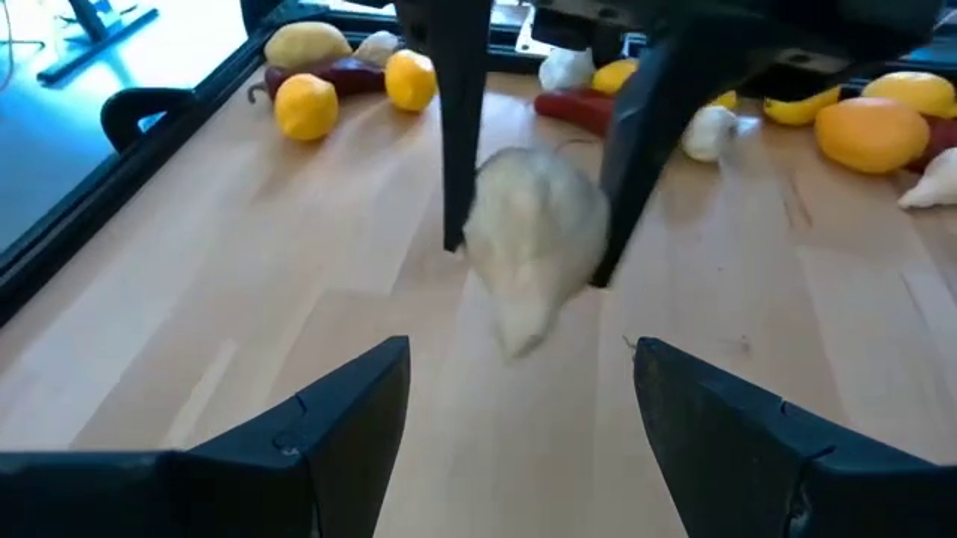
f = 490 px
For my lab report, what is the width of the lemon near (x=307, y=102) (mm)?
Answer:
53
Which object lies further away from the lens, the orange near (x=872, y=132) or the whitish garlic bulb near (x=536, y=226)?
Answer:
orange
